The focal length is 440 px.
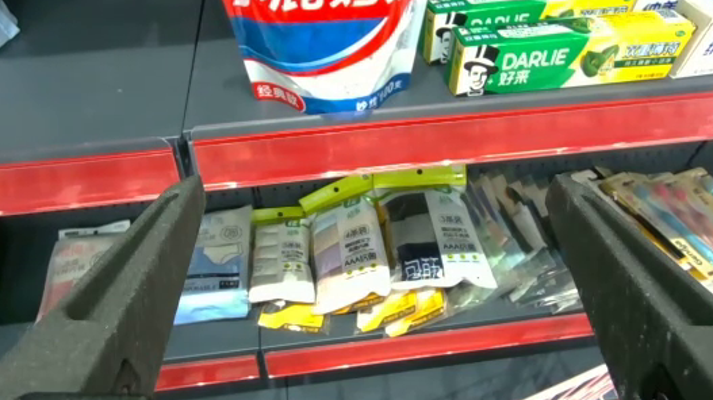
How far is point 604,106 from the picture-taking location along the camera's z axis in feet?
1.220

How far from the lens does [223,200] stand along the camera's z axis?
76.5 centimetres

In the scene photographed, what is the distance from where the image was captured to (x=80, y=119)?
0.336 m

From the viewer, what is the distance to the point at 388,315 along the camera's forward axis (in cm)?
65.5

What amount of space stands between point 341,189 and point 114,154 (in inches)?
18.28

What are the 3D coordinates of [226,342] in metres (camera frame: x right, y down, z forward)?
(-0.193, 0.211, 0.653)

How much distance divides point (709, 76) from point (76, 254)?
2.698 feet

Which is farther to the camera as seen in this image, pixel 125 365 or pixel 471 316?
pixel 471 316

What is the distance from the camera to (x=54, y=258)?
688 mm

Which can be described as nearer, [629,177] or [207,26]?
[207,26]

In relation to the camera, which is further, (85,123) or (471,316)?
(471,316)

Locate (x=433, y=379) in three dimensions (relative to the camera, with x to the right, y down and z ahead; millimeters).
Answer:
(150, 354, 886)

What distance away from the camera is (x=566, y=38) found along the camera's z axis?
1.128 feet

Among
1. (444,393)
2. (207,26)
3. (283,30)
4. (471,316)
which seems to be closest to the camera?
(283,30)

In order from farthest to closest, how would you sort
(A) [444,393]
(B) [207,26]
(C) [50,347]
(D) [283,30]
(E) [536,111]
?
(A) [444,393] → (B) [207,26] → (E) [536,111] → (D) [283,30] → (C) [50,347]

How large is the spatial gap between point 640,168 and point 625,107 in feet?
2.265

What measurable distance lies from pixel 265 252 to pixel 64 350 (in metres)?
0.655

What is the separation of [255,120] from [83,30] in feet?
0.831

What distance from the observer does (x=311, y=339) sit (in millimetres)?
665

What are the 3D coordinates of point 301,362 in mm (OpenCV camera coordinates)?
(-86, 249, 678)

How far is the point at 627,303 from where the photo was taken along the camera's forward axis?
0.309ft

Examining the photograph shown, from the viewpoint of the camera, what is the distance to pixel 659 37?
14.35 inches

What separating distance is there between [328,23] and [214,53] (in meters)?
0.170
